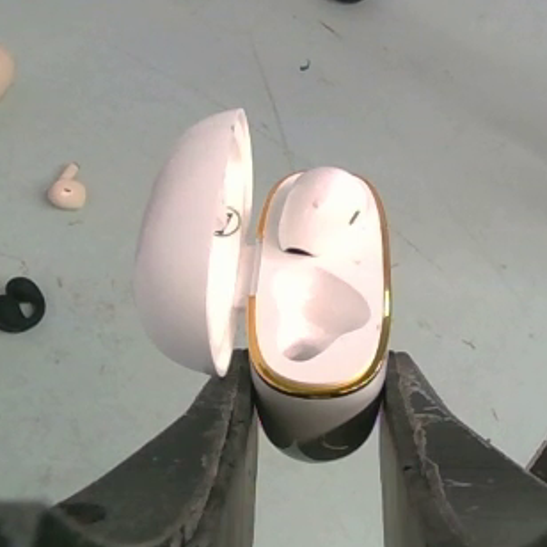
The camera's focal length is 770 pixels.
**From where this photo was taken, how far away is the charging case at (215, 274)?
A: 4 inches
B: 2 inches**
A

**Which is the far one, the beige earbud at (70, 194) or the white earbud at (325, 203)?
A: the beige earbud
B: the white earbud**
A

